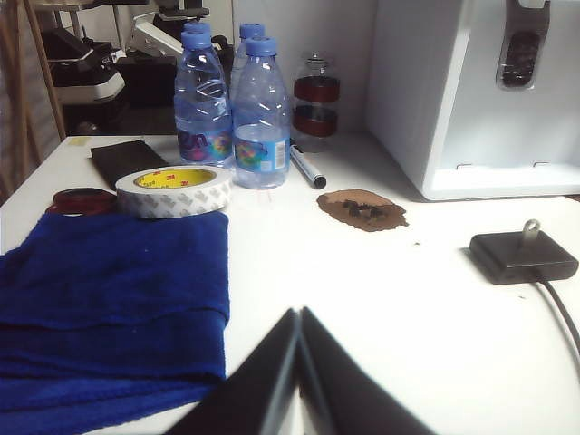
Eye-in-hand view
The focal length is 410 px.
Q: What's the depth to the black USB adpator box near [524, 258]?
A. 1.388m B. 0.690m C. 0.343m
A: C. 0.343m
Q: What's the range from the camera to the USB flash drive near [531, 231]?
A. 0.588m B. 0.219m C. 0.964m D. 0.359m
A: D. 0.359m
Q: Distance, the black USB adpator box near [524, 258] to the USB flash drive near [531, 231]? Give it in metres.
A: 0.031m.
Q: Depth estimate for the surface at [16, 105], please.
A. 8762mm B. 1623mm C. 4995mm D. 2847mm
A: B. 1623mm
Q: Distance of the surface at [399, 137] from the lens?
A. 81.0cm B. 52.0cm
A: B. 52.0cm
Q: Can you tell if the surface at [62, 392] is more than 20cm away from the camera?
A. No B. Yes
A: B. Yes
